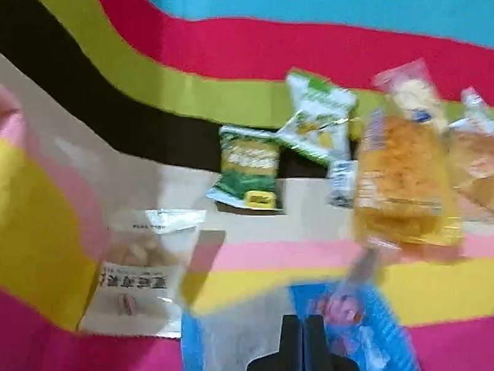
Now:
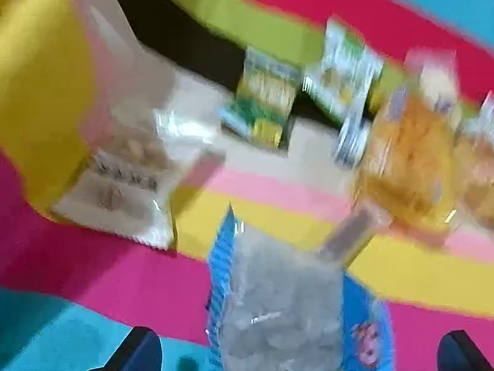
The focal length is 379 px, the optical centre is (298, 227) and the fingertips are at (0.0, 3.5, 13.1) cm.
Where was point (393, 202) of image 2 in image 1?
[397, 228]
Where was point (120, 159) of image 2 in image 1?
[126, 267]
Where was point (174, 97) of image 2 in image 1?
[164, 193]
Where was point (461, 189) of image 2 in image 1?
[467, 191]
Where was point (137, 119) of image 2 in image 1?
[133, 225]
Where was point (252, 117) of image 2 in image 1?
[241, 189]
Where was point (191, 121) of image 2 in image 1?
[185, 211]
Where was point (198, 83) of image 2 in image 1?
[183, 172]
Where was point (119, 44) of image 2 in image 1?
[96, 163]
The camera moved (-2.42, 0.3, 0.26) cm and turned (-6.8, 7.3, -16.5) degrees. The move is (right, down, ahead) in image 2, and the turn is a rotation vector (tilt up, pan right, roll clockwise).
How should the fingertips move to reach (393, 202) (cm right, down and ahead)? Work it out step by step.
Same point in image 1: (397, 228)
Lens distortion: small
Without the rotation = (397, 228) rotated by (6.8, -7.3, 16.5) degrees = (350, 205)
Shift in x = 350 - 393 = -43 px
Pixels from centre = 350 - 298 = 52 px
Depth = (focal length · move right - pixels from centre · move ahead) / shift = (379 · (-2.42) - 52 · 0.26) / (-43) = (-917.18 - 13.52) / (-43) = -930.7 / (-43) = 21.6 cm
Right of the camera ≈ 5.6 cm
Down from the camera ≈ -1.5 cm
From the fingertips = (right, down, depth) - fingertips = (5.6, -1.5, 21.6) - (0.0, 3.5, 13.1) = (5.6, -5.0, 8.5) cm
Is that point where the fingertips would close? no
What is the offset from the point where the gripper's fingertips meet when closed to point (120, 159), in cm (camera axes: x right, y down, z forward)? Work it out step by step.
Same point in image 1: (126, 267)
Lens distortion: large, but it has little effect on this depth
Without the rotation = (126, 267) rotated by (6.8, -7.3, 16.5) degrees = (66, 162)
Shift in x = 66 - 120 = -54 px
Pixels from centre = 66 - 298 = -232 px
Depth = (focal length · move right - pixels from centre · move ahead) / shift = (379 · (-2.42) - (-232) · 0.26) / (-54) = (-917.18 - (-60.32)) / (-54) = -856.86 / (-54) = 15.9 cm
Right of the camera ≈ -8.2 cm
Down from the camera ≈ -3.1 cm
From the fingertips = (right, down, depth) - fingertips = (-8.2, -3.1, 15.9) - (0.0, 3.5, 13.1) = (-8.2, -6.6, 2.8) cm
Is that point where the fingertips would close? no
